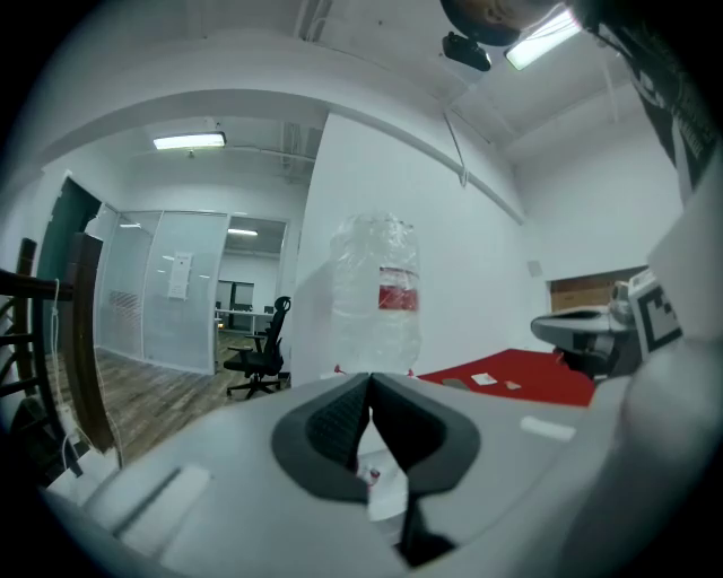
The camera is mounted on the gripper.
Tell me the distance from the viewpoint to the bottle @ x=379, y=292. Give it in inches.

14.9

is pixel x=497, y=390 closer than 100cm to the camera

yes

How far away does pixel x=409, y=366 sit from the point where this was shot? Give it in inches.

14.9

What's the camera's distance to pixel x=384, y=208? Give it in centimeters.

74.9

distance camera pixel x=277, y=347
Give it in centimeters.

164.4

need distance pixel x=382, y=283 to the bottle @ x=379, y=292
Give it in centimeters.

2.2

